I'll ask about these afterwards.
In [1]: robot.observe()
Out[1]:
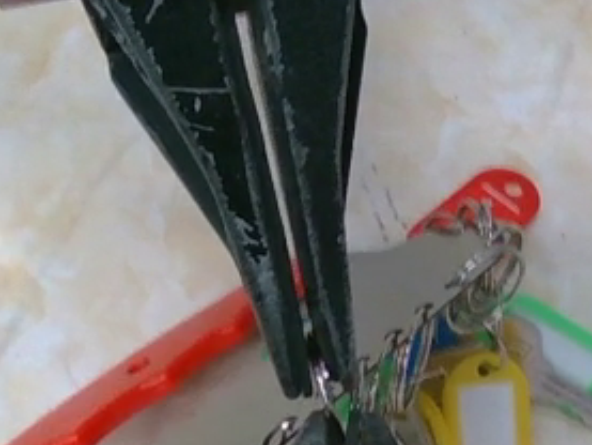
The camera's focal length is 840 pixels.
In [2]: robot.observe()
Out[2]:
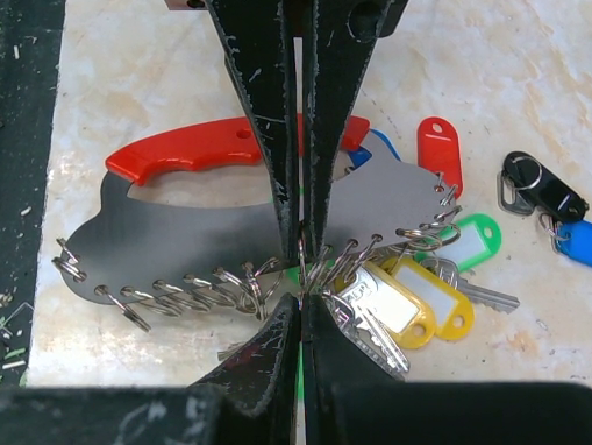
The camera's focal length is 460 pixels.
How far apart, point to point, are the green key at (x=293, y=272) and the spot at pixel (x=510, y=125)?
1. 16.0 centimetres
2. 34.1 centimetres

1

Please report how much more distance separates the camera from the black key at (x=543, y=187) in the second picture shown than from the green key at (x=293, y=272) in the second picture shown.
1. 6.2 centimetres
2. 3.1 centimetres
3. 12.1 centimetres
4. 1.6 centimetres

1

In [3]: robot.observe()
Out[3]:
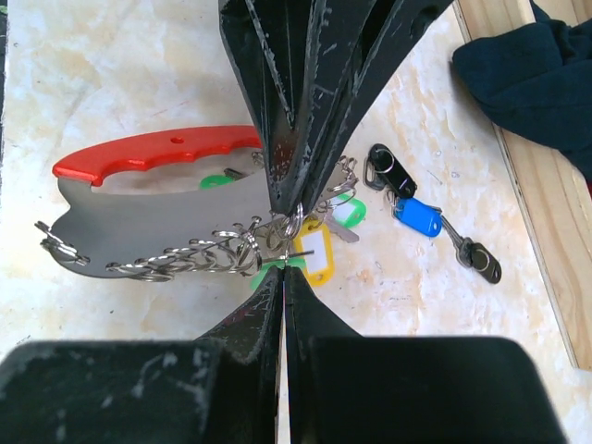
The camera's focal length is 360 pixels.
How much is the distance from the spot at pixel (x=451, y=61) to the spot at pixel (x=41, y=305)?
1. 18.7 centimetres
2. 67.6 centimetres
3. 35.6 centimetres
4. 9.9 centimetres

3

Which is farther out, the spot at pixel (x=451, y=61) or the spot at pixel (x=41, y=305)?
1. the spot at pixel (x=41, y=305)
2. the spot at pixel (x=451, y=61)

2

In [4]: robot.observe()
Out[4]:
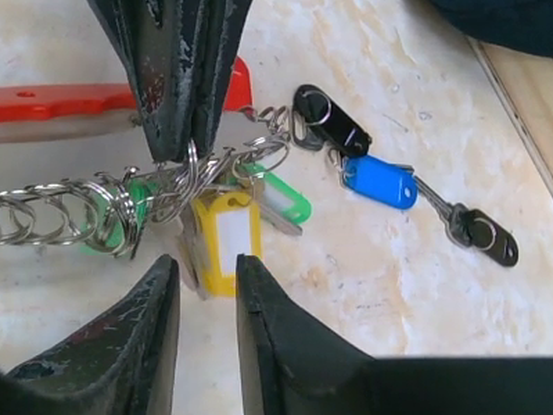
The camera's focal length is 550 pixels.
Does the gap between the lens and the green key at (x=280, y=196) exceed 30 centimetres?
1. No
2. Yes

1

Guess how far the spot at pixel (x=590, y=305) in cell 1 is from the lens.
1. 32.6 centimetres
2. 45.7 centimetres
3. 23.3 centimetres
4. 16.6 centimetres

3

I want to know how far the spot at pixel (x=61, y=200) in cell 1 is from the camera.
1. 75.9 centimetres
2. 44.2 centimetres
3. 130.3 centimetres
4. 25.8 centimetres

4

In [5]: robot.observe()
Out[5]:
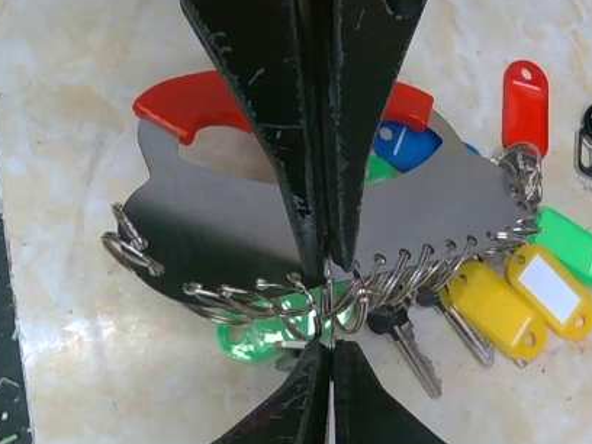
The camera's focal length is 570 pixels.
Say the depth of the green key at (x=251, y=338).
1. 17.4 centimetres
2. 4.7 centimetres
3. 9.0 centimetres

1

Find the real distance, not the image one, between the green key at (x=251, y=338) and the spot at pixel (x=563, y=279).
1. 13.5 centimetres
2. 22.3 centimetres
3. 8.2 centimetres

1

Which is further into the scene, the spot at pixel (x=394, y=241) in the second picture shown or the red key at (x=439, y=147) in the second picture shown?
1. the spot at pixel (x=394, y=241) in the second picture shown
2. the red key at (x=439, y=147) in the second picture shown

2

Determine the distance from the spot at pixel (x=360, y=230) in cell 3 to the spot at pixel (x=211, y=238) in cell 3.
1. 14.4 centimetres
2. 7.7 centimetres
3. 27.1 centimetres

1

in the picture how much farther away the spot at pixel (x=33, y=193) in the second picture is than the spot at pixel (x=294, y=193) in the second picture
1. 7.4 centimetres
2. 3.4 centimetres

1

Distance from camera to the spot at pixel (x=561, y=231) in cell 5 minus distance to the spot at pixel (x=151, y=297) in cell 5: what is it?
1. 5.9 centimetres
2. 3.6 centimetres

2

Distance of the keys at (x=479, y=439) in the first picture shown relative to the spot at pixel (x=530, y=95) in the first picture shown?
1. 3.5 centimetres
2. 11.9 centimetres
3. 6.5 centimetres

2

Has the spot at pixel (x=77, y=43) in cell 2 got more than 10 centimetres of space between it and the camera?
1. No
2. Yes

2

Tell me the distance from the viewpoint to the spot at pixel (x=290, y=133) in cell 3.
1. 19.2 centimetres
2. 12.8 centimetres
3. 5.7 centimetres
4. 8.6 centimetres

2

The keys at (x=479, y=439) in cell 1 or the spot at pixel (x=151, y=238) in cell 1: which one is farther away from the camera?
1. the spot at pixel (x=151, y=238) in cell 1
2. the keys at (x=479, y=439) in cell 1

1

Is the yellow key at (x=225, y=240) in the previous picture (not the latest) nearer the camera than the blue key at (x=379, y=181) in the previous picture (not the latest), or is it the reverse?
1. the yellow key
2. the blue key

1

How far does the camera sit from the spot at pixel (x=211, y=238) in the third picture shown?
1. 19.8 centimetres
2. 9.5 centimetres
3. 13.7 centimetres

3

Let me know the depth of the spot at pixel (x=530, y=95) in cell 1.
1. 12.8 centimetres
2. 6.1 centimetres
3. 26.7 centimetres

3

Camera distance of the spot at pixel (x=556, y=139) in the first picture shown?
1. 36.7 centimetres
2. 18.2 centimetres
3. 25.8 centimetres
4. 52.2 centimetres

3

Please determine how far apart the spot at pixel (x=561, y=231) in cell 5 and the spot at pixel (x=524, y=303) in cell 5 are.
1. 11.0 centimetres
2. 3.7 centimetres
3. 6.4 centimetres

2

